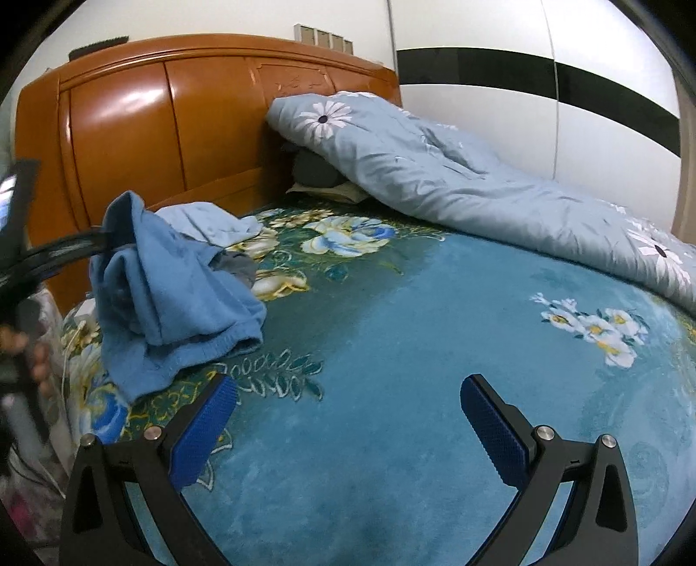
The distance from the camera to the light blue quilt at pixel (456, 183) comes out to 52.8 centimetres.
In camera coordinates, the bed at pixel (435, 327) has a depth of 28.3 centimetres.
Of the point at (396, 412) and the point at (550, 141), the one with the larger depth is the point at (550, 141).
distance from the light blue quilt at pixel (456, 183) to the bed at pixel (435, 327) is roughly 41.1 centimetres
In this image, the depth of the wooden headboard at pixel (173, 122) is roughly 42.1 centimetres.
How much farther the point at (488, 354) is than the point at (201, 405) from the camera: 16.4 centimetres.
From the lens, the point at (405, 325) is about 28.8 centimetres away.
